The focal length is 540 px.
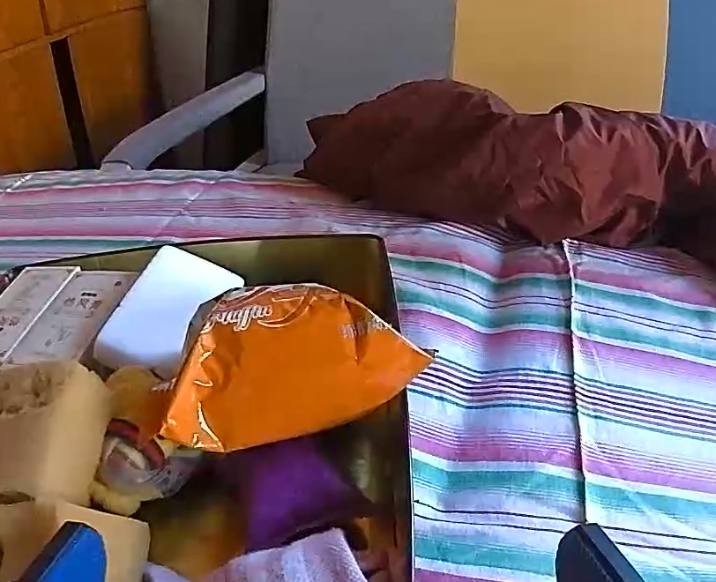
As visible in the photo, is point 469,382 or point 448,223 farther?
point 448,223

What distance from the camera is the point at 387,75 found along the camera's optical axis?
95.2cm

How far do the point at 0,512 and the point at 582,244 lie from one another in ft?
1.431

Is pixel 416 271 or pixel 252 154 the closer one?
pixel 416 271

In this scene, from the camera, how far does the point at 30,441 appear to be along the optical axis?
0.558ft

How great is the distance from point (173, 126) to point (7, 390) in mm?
708

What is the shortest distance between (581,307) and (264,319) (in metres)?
0.246

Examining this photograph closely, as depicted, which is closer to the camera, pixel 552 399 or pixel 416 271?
pixel 552 399

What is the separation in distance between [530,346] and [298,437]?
0.566 ft

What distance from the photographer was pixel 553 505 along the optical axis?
23.0cm

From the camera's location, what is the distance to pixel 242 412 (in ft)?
0.661

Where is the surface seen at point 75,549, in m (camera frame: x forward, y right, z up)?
(0.086, -0.055, -0.049)

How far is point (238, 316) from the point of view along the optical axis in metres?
0.207

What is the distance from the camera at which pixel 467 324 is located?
1.156 ft

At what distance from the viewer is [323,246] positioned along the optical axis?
13.39 inches

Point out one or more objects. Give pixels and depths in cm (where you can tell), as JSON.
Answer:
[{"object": "striped bedspread", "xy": [685, 455], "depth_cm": 25.4}, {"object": "orange snack bag", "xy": [284, 367], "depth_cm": 20.3}, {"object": "metal tray", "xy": [394, 484]}, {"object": "purple cloth", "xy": [288, 481], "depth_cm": 20.6}, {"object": "maroon jacket", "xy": [641, 182], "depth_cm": 38.9}]

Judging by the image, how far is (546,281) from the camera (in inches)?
15.04

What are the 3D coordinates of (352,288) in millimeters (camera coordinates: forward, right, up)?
(350, -4, 1)
